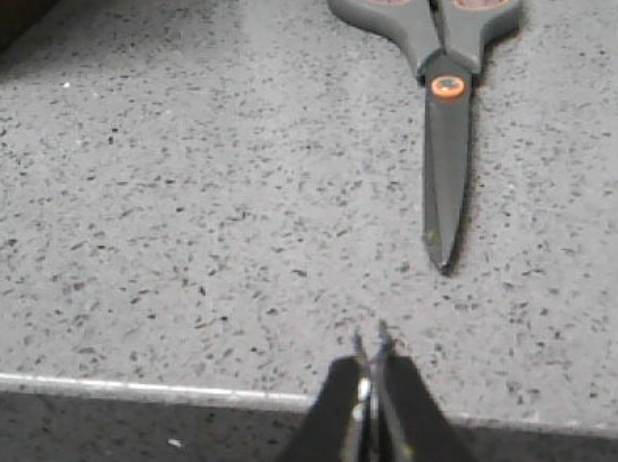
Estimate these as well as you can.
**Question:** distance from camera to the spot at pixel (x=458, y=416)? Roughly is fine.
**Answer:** Roughly 16 centimetres.

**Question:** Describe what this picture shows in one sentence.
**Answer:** A pair of closed scissors with grey and orange handles lies on a speckled grey countertop, with the tips of a dark gripper at the bottom edge.

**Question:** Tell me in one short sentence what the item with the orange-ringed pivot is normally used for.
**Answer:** It is normally used for cutting things such as paper or packaging.

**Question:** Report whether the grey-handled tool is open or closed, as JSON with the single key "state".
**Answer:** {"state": "closed"}

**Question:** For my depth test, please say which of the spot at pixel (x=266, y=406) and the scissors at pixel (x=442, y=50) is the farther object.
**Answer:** The scissors at pixel (x=442, y=50) is further.

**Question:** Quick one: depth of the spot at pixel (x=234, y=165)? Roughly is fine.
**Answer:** Depth: 24 centimetres.

